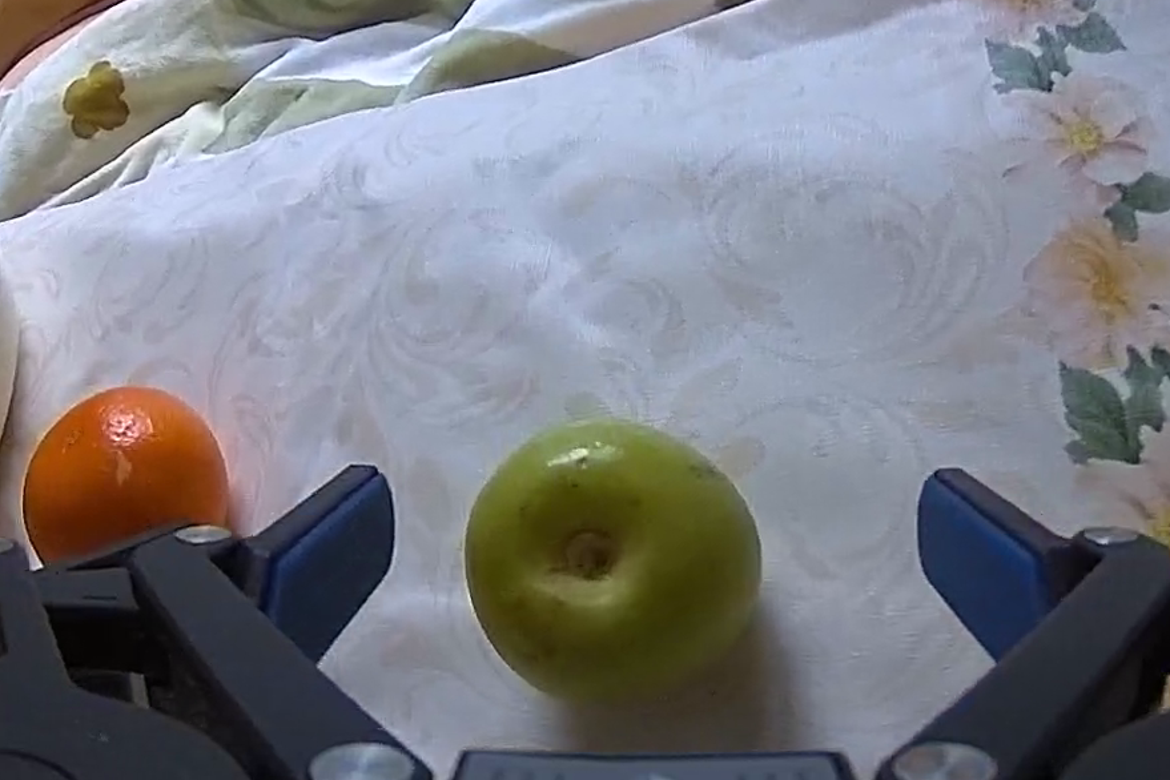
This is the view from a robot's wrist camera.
Q: Measure the width of the green apple @ column 610, row 543 from the image.
A: Approx. 4.8 cm
Q: So which is further, the green apple @ column 610, row 543 or the orange @ column 129, row 459?
A: The orange
Q: How far is the green apple @ column 610, row 543 to the orange @ column 129, row 459?
A: Approx. 12.3 cm
